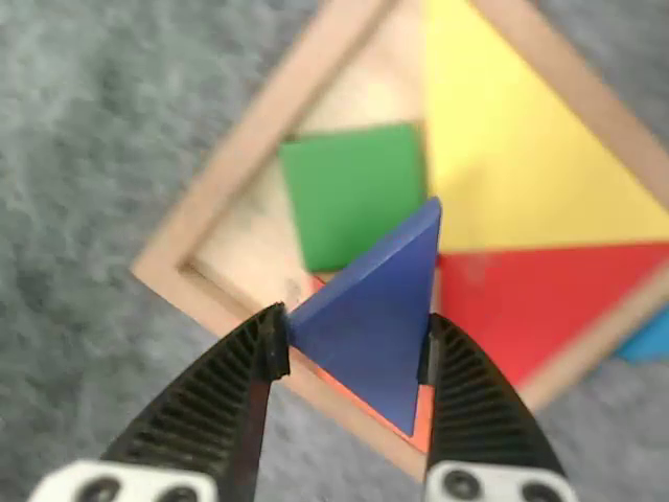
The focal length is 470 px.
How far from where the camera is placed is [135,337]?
0.159 m

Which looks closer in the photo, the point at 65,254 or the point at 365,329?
the point at 365,329

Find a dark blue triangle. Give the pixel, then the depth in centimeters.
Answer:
[376, 314], 11.2 centimeters

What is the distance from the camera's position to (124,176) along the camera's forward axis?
0.141m

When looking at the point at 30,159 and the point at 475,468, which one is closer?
the point at 475,468

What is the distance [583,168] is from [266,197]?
0.088 m

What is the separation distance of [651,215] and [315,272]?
0.094m

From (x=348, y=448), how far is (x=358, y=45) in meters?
0.135

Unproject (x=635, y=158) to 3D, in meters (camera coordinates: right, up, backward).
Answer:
(0.081, 0.023, -0.126)

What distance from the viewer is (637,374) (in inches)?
6.24

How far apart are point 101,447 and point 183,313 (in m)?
0.067

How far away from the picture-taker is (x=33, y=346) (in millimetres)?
161

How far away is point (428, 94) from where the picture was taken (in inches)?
4.86

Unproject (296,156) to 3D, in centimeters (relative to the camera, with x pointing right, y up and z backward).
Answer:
(-0.9, 2.4, -12.7)

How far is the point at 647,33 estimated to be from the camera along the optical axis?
12.4 centimetres

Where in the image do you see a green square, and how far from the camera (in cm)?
(350, 194), 12.9 cm

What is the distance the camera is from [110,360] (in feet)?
0.533

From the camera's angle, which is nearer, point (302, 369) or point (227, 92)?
point (227, 92)

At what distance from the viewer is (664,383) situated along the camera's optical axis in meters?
0.159
